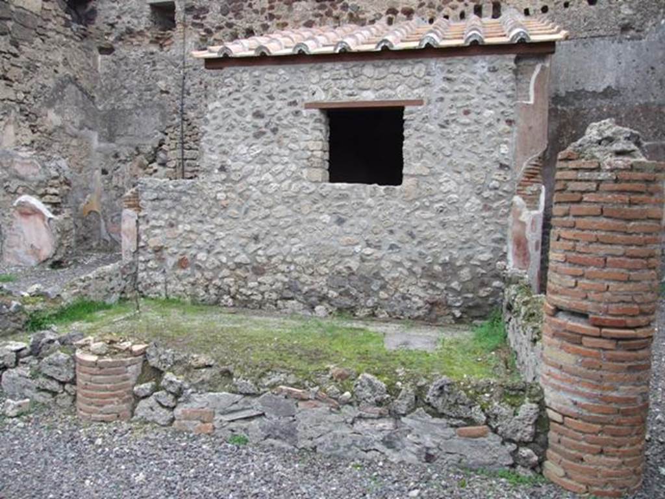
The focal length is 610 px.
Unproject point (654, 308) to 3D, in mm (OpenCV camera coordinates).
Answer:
(1886, 344, 3562)

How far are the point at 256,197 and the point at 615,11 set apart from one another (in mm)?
5915

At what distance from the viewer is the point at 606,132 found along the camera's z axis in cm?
360

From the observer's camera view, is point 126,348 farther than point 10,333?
No

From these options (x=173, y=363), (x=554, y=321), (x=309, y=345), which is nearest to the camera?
(x=554, y=321)

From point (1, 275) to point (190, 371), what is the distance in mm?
5831

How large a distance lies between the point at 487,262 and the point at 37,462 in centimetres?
445

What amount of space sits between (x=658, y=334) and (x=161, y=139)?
28.6 ft

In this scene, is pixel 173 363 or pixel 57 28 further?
pixel 57 28

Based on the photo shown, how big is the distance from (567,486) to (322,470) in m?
1.47

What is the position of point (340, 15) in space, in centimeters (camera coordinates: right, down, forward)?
(13, -385, 1002)

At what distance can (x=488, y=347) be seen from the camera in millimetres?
5543

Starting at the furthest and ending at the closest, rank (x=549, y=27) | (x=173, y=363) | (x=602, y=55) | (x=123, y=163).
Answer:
(x=123, y=163)
(x=602, y=55)
(x=549, y=27)
(x=173, y=363)

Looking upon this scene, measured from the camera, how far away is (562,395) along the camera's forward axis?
3.59 meters

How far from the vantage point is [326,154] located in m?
6.88

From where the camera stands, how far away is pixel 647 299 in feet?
11.4

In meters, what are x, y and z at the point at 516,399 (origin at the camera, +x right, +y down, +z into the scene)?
(1.13, 0.92, 3.75)

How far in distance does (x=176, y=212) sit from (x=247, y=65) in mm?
1941

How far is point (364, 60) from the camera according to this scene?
6.59 metres

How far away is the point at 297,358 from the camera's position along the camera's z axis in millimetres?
4867

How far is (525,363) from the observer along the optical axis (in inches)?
183

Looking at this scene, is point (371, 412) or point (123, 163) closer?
point (371, 412)

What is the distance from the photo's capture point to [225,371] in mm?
4348
